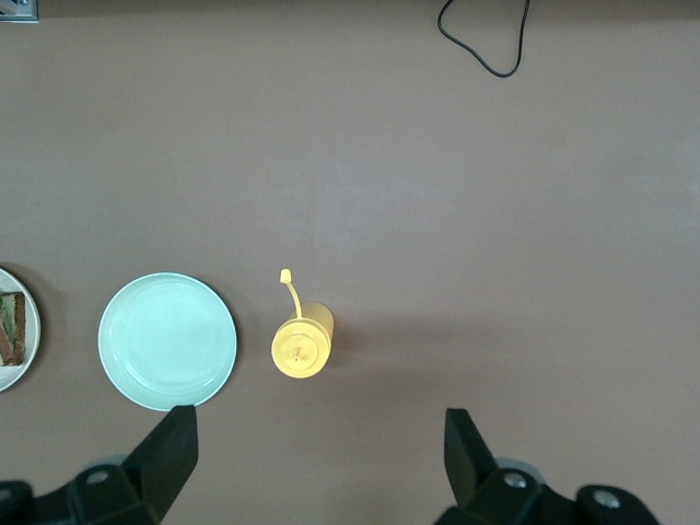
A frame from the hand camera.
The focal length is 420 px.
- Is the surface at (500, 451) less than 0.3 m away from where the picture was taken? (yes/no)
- no
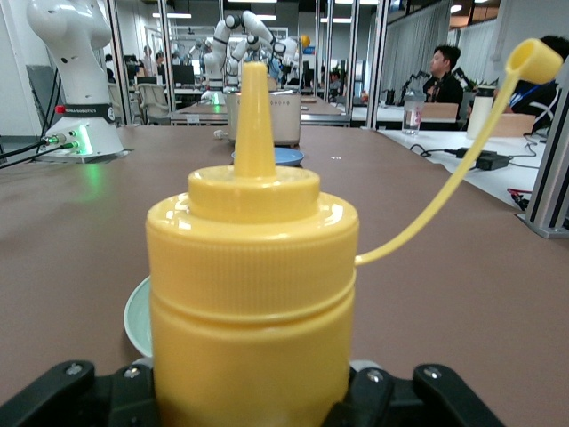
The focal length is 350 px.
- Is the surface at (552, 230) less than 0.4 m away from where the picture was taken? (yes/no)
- no
